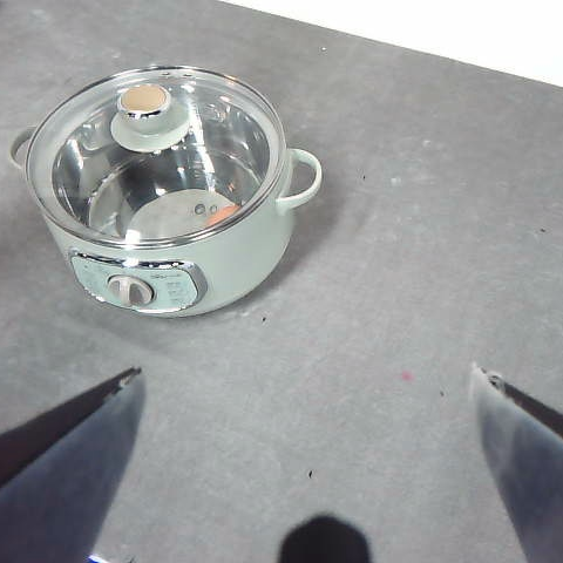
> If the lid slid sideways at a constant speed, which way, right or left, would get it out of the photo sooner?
Left.
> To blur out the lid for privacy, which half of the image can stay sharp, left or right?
Right.
